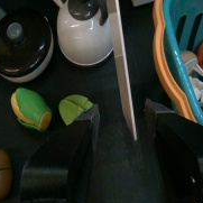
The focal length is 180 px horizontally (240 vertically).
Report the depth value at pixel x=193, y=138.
About 8.2 cm.
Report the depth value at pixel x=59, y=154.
About 8.4 cm.
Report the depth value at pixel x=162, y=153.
About 11.6 cm.
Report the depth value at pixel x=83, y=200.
About 10.6 cm.
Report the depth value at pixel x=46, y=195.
About 7.3 cm.
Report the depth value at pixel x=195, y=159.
About 7.1 cm.
